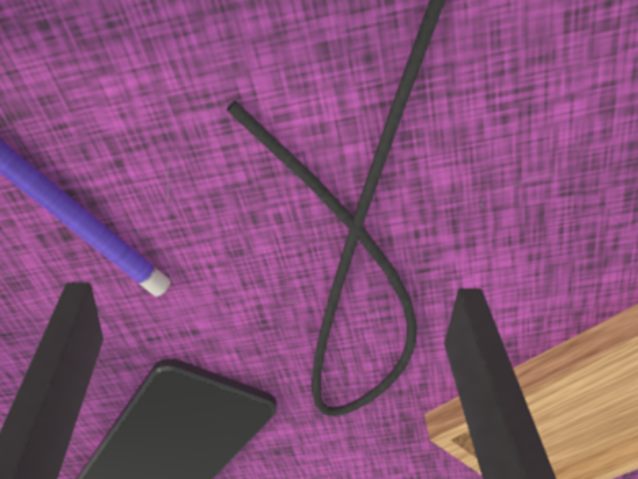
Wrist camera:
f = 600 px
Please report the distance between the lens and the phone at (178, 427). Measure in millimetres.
Roughly 338 mm.

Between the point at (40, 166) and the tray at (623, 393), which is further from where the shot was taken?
The tray at (623, 393).

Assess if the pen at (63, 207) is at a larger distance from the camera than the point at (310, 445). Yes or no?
No

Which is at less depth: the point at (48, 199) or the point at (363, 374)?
The closer one is the point at (48, 199).

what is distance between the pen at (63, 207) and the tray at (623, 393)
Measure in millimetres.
Roughly 302 mm in a straight line.

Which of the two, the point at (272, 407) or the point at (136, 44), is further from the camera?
The point at (272, 407), it's more distant.

